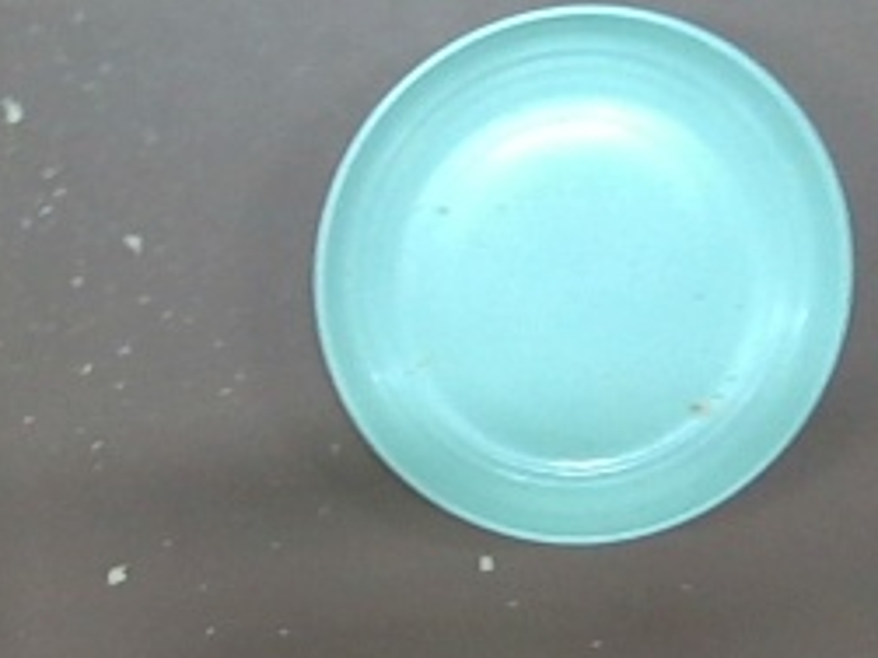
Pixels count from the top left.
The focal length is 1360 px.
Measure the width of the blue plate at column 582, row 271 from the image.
0.199 m, roughly.
